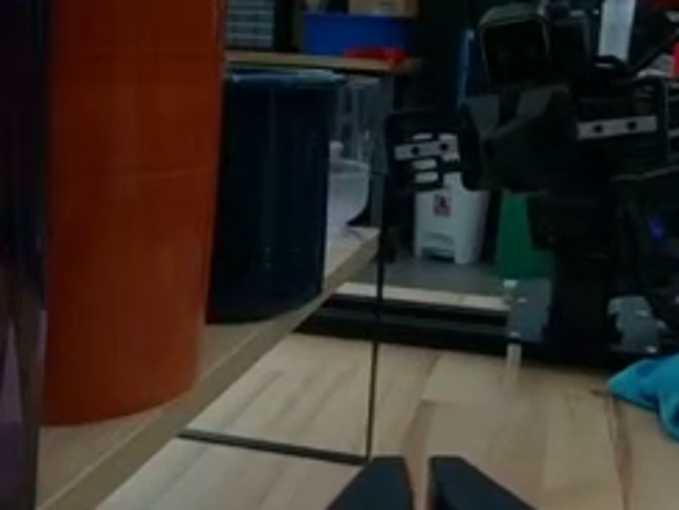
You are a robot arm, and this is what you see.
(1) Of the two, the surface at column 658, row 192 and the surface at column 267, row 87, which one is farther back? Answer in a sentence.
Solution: Measured from the camera, the farther of the surface at column 658, row 192 and the surface at column 267, row 87 is the surface at column 658, row 192.
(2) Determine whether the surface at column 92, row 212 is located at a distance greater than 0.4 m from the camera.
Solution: no
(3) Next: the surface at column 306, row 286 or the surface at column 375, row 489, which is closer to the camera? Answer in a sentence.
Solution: In this photo, of the surface at column 306, row 286 and the surface at column 375, row 489, the one closer to the camera is the surface at column 375, row 489.
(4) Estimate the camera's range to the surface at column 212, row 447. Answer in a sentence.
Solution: The surface at column 212, row 447 appears at a camera distance of 0.570 m.
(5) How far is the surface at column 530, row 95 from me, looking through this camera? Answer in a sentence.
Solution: The surface at column 530, row 95 lies at roughly 0.577 m from the camera.
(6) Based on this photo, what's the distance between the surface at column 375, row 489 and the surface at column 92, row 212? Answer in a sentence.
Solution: The actual distance between the surface at column 375, row 489 and the surface at column 92, row 212 is close to 0.149 m.
